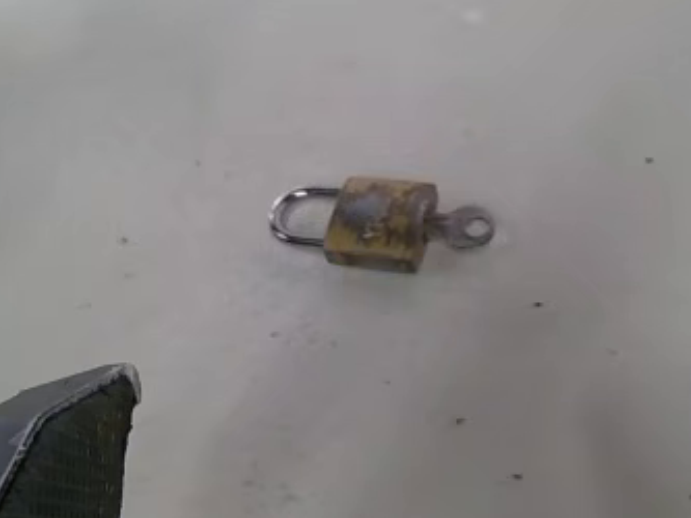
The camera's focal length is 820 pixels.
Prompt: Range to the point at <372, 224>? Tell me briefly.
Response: Maybe 18.7cm.

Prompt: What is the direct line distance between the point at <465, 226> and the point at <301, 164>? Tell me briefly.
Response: 4.8cm or so.

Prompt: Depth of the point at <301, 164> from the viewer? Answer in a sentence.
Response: The camera is 21.4cm from the point at <301, 164>.

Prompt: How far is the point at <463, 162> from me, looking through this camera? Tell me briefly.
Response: Close to 20.3cm.

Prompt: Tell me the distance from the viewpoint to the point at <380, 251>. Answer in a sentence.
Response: I'd estimate 18.5cm.

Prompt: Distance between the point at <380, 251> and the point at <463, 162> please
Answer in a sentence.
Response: That's roughly 3.5cm.

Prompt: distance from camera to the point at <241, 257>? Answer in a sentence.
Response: Its depth is about 20.0cm.

